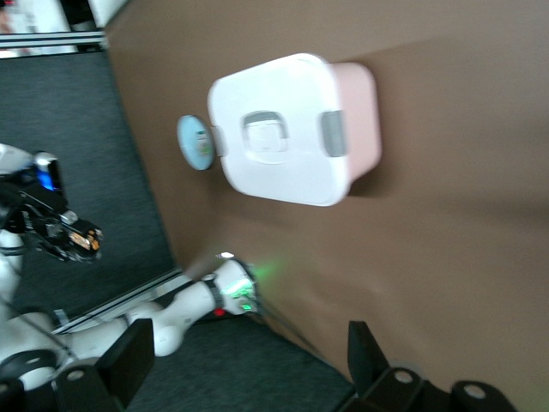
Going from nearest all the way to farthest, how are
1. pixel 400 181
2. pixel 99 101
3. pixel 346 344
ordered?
pixel 400 181
pixel 346 344
pixel 99 101

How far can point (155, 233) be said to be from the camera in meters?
1.76

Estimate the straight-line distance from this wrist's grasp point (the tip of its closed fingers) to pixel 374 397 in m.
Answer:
0.08

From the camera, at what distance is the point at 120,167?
1612mm

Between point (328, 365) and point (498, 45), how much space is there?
3.027 feet

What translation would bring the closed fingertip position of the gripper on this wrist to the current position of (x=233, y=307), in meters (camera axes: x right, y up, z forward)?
(-0.142, -0.296, 1.013)

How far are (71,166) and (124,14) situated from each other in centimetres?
70.0

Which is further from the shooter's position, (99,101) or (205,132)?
(99,101)

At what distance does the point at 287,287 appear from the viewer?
101.8 cm

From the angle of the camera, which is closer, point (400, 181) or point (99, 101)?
point (400, 181)

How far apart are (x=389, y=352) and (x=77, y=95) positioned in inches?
62.58

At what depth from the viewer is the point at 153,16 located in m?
1.06

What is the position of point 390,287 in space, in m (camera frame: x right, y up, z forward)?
(0.243, -0.169, 0.704)

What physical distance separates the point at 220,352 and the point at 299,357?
29.7 cm

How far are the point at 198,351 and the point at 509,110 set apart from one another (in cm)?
116.7

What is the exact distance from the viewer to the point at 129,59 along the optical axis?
1.32 m

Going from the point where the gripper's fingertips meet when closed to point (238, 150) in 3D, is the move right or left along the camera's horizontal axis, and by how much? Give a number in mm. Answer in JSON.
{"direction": "left", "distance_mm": 68}

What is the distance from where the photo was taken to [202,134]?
1052mm

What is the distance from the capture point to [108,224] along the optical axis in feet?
5.30

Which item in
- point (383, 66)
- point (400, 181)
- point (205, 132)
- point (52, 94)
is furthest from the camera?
point (52, 94)

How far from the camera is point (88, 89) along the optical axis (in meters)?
1.49

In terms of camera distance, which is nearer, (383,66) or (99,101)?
(383,66)

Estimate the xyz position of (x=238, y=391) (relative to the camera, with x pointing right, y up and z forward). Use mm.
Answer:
(-120, -571, 1021)

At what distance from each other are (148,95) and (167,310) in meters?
0.82

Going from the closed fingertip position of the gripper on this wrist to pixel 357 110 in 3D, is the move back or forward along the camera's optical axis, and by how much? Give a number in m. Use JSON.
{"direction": "forward", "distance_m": 0.359}

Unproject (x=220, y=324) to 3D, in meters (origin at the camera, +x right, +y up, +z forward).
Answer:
(-0.222, -0.457, 1.299)

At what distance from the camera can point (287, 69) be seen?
19.57 inches
